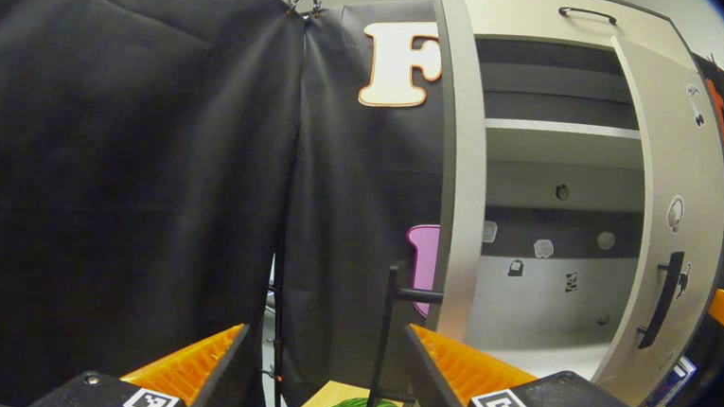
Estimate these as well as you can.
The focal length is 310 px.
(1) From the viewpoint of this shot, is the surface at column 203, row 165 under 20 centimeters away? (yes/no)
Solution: No.
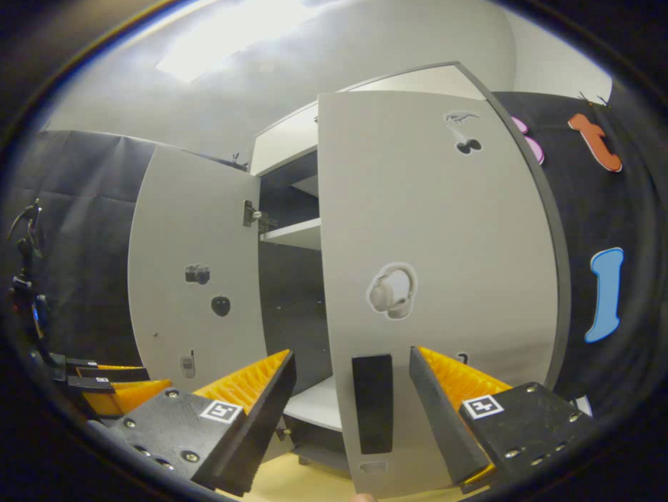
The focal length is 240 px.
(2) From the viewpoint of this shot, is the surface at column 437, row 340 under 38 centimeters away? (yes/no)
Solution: Yes.
